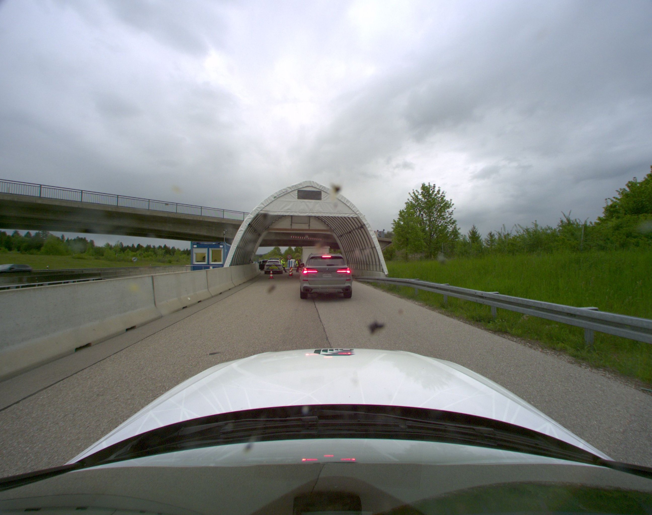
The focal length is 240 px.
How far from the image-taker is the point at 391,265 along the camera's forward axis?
1882cm

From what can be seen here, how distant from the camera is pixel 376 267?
61.0 feet

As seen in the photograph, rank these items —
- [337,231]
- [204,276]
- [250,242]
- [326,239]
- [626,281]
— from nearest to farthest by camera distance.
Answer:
1. [626,281]
2. [204,276]
3. [250,242]
4. [337,231]
5. [326,239]

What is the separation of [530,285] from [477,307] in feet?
5.86

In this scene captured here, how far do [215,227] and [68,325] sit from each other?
29386 mm

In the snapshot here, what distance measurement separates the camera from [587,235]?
39.8 feet

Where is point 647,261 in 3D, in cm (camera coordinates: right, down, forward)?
(772, 14, 594)

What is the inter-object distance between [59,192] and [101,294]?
1056 inches

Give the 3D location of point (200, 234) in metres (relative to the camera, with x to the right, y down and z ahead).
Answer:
(-16.38, -2.62, 30.73)

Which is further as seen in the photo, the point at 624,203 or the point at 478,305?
the point at 624,203

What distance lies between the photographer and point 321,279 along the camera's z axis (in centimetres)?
862

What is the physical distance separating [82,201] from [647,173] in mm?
42766

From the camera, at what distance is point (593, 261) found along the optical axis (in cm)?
729

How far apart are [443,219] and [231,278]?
28276 millimetres

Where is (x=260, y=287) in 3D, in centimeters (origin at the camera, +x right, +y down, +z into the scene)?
(-377, 167, 1318)

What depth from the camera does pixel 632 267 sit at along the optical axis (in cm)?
603

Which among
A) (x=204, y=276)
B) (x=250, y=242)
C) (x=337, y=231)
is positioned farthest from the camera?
(x=337, y=231)

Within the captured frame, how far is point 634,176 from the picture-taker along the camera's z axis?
44.0 feet

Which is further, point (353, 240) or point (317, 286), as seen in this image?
point (353, 240)

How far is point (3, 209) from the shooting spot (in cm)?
2126

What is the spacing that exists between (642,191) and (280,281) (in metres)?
21.3

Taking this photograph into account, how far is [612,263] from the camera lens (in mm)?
6759

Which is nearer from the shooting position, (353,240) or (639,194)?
(639,194)
